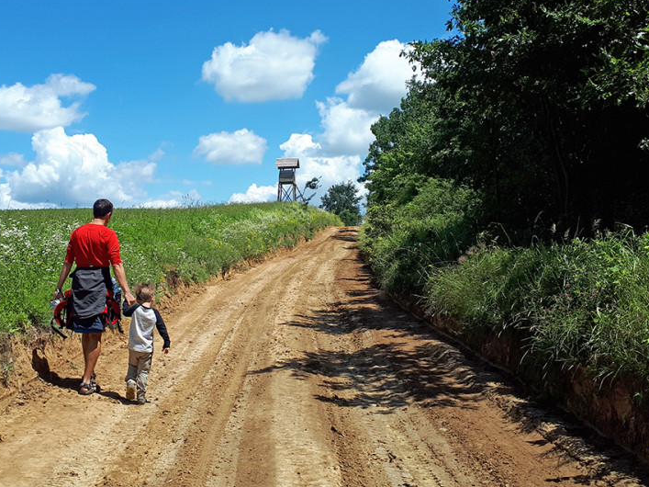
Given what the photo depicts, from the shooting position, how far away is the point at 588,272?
613 centimetres

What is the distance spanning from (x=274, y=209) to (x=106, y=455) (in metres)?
31.9

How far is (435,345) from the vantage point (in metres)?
8.43

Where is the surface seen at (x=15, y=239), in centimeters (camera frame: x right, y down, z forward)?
(-588, -8, 978)

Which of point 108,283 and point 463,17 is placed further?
point 463,17

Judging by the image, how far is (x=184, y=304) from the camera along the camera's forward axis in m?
11.7

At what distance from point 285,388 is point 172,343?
2831mm

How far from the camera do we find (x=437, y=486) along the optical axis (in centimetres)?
415

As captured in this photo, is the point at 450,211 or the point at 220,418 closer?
the point at 220,418

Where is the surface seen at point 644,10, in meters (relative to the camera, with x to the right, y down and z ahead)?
(4.68, -3.40, 8.02)

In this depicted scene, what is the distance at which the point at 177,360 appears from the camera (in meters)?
7.43

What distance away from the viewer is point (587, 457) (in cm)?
456

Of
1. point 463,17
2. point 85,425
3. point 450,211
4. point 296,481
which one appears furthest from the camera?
point 450,211

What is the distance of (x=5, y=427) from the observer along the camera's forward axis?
189 inches

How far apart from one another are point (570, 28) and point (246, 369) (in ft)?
23.2

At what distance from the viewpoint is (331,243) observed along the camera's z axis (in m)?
29.7

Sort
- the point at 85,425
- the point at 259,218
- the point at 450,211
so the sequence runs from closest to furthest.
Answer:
the point at 85,425
the point at 450,211
the point at 259,218

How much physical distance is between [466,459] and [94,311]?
163 inches

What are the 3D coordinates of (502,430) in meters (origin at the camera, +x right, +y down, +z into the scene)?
(1.73, 1.82, 5.25)

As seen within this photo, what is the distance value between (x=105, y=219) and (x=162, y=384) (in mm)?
2122

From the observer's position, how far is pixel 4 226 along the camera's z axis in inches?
450

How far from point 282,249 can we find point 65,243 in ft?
48.5

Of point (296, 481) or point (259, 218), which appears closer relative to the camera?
point (296, 481)
